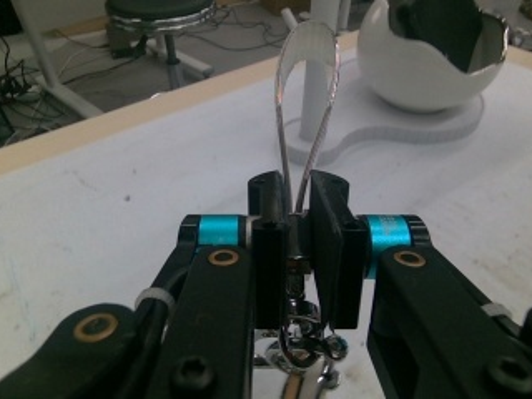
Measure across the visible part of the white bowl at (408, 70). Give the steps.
Actual size ≈ 12.3 cm
Edges: (358, 51), (500, 68)
Size in pixels = √((500 - 358)² + (68 - 51)²) = 143 px
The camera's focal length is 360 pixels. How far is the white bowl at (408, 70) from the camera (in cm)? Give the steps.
Depth = focal length × actual size / size in pixels = 360 × 12.3 / 143 = 31.0 cm
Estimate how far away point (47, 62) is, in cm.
146.7
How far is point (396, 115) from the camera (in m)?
0.354
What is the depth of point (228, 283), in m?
0.067
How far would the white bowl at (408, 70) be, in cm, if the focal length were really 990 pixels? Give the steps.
Depth = focal length × actual size / size in pixels = 990 × 12.3 / 143 = 85.2 cm
